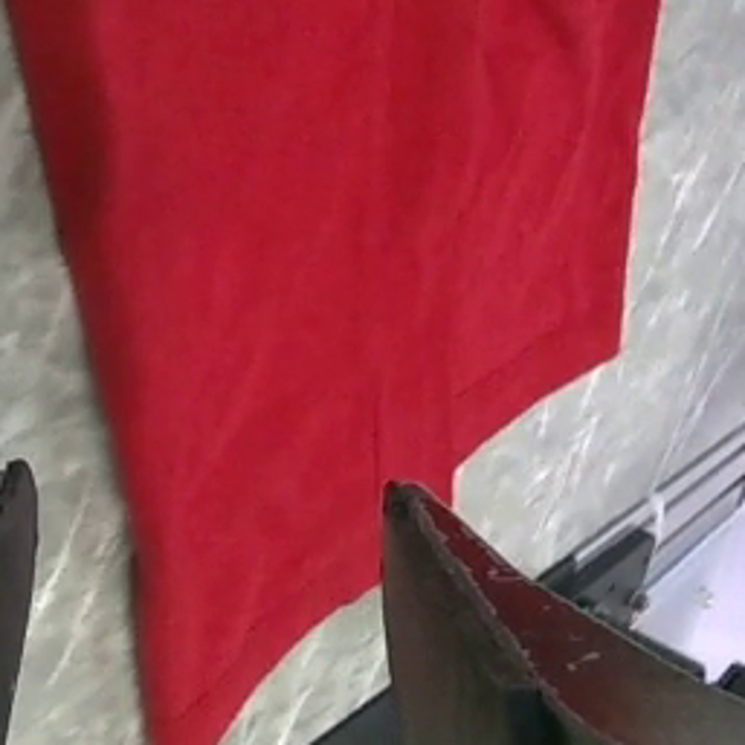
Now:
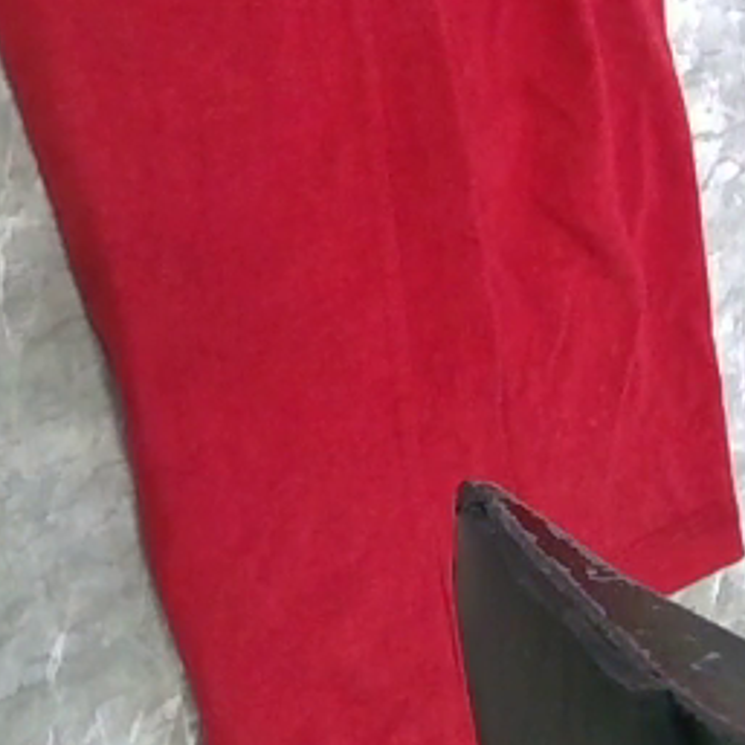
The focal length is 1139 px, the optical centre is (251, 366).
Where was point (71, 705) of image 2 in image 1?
out of view
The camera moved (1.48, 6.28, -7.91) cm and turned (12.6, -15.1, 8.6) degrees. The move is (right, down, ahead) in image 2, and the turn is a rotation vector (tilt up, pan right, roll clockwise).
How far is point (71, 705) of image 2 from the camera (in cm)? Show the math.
Same point in image 1: out of view, so can't triangulate
Depth by eye ≈ 27.4 cm
